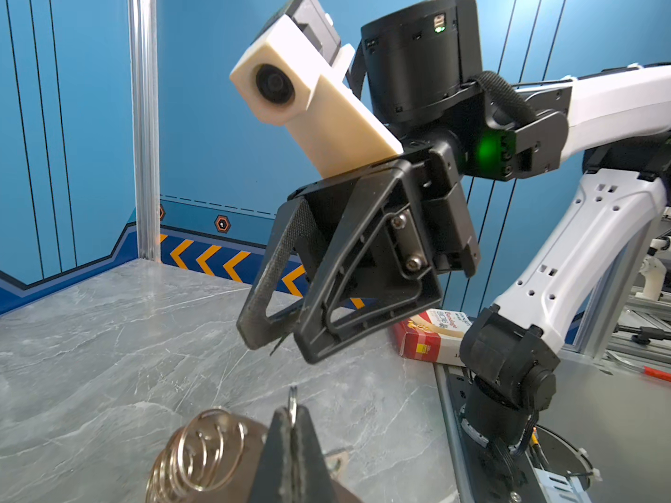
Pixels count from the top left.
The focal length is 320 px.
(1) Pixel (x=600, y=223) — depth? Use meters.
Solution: 0.373 meters.
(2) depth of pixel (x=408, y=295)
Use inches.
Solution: 6.2 inches.
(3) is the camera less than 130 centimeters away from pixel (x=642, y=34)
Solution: Yep.
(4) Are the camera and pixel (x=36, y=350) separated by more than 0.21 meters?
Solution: Yep.
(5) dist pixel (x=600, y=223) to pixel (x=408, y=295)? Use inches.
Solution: 12.9 inches.
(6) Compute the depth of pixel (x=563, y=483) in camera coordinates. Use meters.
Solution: 0.400 meters.
